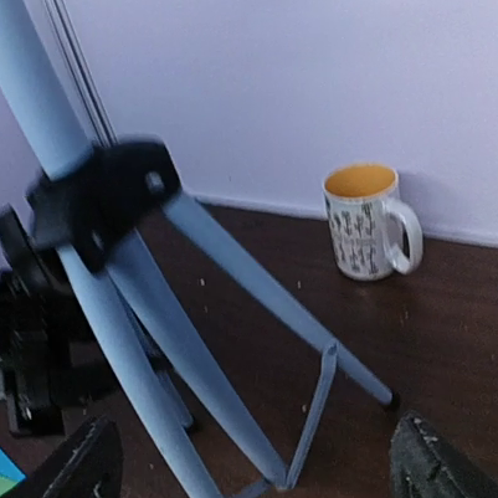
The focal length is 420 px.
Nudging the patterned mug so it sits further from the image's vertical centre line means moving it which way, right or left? right
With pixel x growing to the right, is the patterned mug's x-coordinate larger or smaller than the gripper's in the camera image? larger
